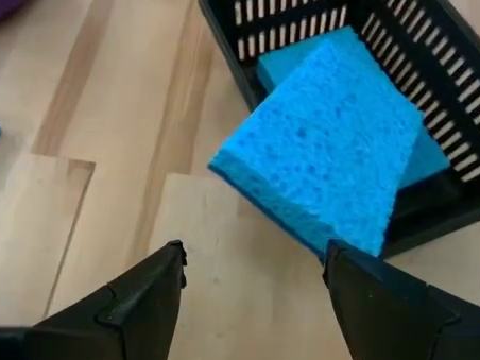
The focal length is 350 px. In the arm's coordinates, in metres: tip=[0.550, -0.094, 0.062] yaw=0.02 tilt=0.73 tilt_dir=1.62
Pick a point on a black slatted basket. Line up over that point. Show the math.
Black slatted basket: at (434, 106)
Where the gripper would land: (250, 283)
Offset right in the image ≈ 0.104 m
Offset up in the image ≈ 0.091 m
Image right, in the arm's axes = (cos(yaw), sin(yaw)) = (cos(0.02), sin(0.02)) = (1.000, 0.020)
Image up, in the arm's axes = (-sin(yaw), cos(yaw)) = (-0.020, 1.000)
Move = offset right × image right + offset up × image up = 0.104 × (1.000, 0.020) + 0.091 × (-0.020, 1.000) = (0.102, 0.093) m
Target = tip + move = (0.550, -0.094) + (0.102, 0.093) = (0.652, -0.001) m
Distance to move = √(0.102² + 0.093²) = 0.138 m
Lined up to begin with (within 0.02 m)? 0.138 ≥ 0.02, so no
